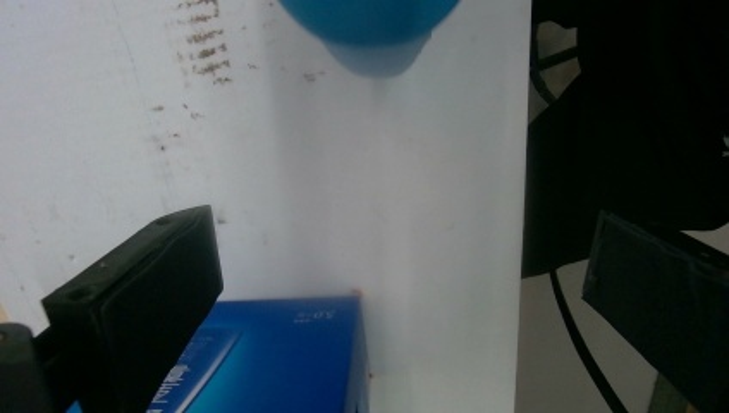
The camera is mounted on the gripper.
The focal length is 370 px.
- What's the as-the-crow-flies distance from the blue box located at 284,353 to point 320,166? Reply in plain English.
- About 14.5 centimeters.
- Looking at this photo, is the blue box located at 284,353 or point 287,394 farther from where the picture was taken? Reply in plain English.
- The blue box located at 284,353 is further away.
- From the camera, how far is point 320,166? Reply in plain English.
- The camera is 30.1 centimeters from point 320,166.
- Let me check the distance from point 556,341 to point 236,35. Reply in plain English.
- About 118.1 centimeters apart.
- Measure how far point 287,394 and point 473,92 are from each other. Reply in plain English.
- I get 24.5 centimeters.
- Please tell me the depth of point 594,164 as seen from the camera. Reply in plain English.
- Roughly 41.1 centimeters from the viewpoint.
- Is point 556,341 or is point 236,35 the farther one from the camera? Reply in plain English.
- Point 556,341 lies farther out.
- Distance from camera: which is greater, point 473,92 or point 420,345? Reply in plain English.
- Point 420,345, by depth.
